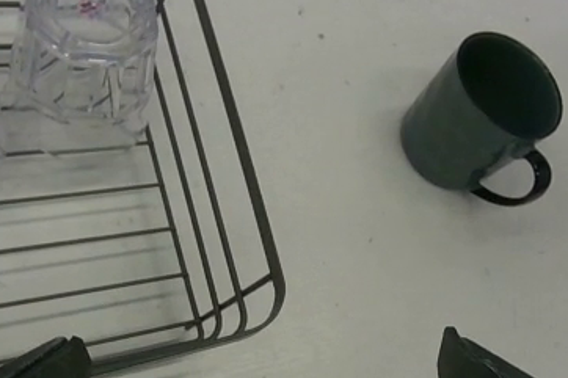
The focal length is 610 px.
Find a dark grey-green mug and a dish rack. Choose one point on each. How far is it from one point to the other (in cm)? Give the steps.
Dark grey-green mug: at (479, 118), depth ≈ 40.0 cm
Dish rack: at (138, 251), depth ≈ 37.7 cm
Gap across the image ≈ 23.5 cm
Depth gap = 40.0 − 37.7 = 2.3 cm
Distance = √(gap across the image² + depth gap²) = √(23.5² + 2.3²) = 23.6 cm
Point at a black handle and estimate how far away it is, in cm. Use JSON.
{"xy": [542, 171], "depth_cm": 41.8}
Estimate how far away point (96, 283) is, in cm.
36.1
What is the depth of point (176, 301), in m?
0.375
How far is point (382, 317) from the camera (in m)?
0.421
